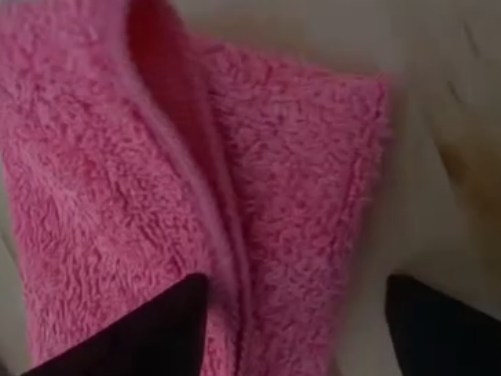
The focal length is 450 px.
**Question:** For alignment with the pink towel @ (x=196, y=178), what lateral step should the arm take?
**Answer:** 26 millimeters to the left.

